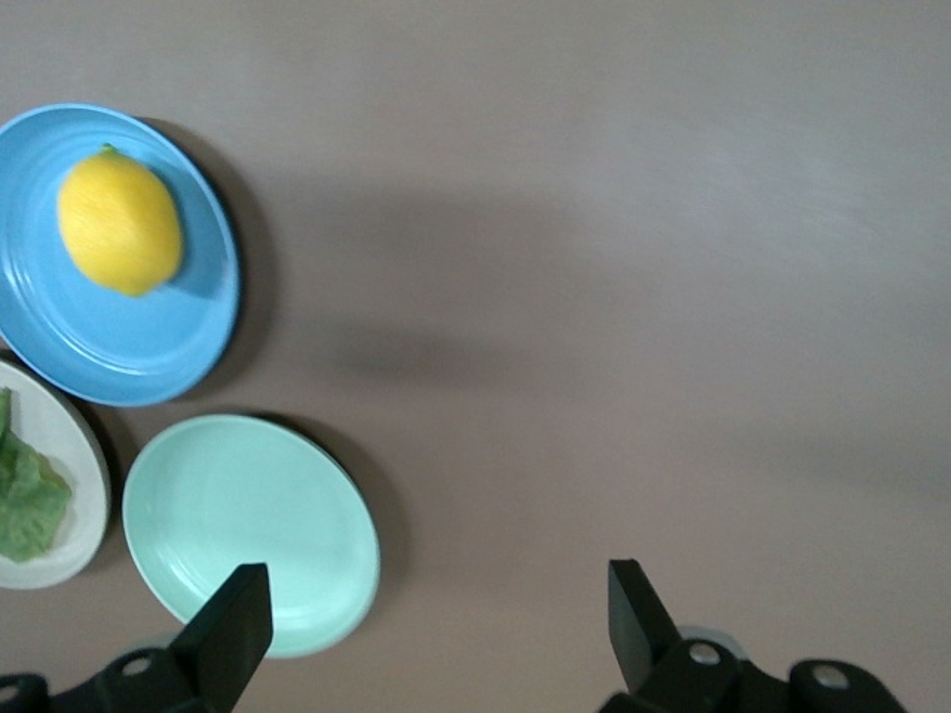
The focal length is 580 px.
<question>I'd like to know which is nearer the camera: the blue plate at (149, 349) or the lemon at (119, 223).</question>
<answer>The lemon is nearer the lens.</answer>
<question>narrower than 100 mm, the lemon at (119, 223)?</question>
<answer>Yes.</answer>
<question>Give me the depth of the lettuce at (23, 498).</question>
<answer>I'd estimate 438 mm.</answer>
